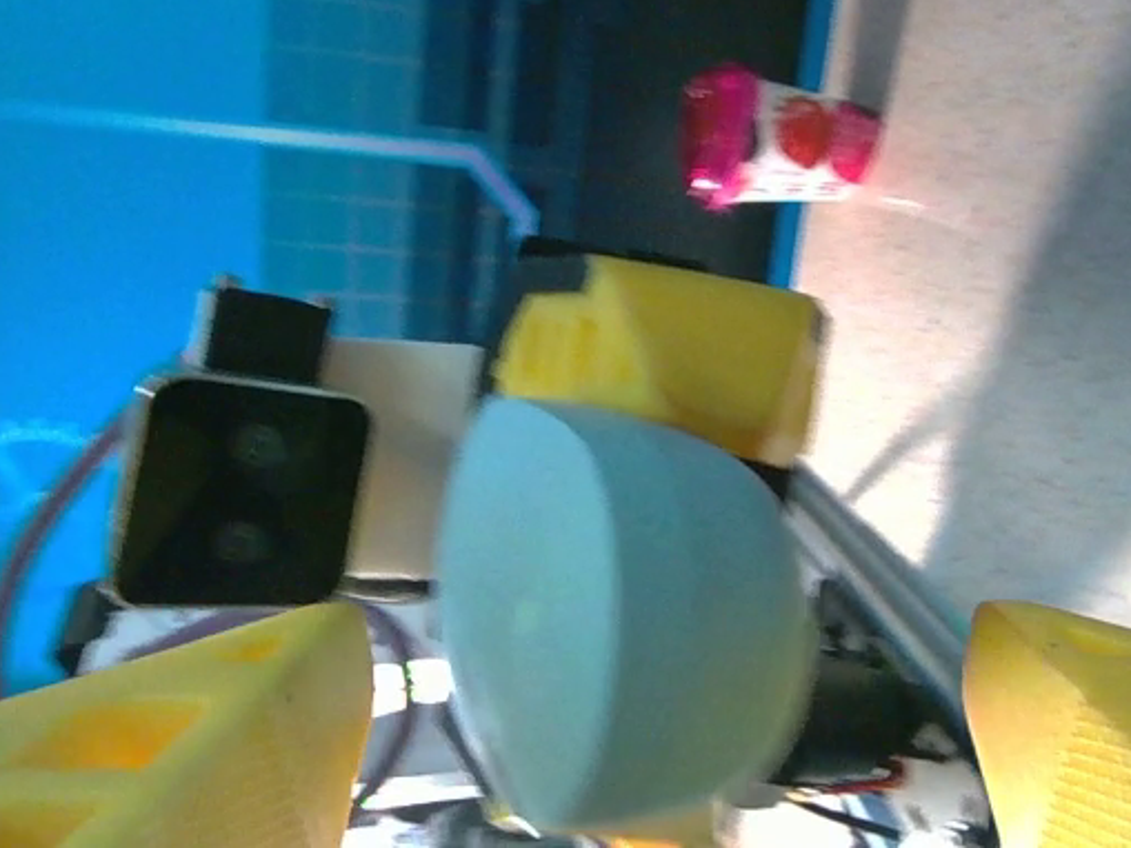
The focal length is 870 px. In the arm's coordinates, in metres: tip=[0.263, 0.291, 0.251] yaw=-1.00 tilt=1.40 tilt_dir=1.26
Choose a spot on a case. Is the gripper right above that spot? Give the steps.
Case: at (618, 616)
Where the gripper would land: (667, 646)
Offset right in the picture ≈ 0.016 m (measured in the arm's xy plane; from this camera angle, the point appears left of the landing spot)
Offset up in the picture ≈ 0.002 m
Picture right, in the arm's axes = (cos(yaw), sin(yaw)) = (cos(-1.00), sin(-1.00)) = (0.540, -0.841)
Picture up, in the arm's axes = (-sin(yaw), cos(yaw)) = (0.841, 0.540)
Move = offset right × picture right + offset up × picture up = 0.016 × (0.540, -0.841) + 0.002 × (0.841, 0.540) = (0.010, -0.012) m
Target = tip + move = (0.263, 0.291) + (0.010, -0.012) = (0.273, 0.279) m
Length of the move = √(0.010² + (-0.012)²) = 0.016 m
Lined up (within 0.02 m)? 0.016 < 0.02, so yes
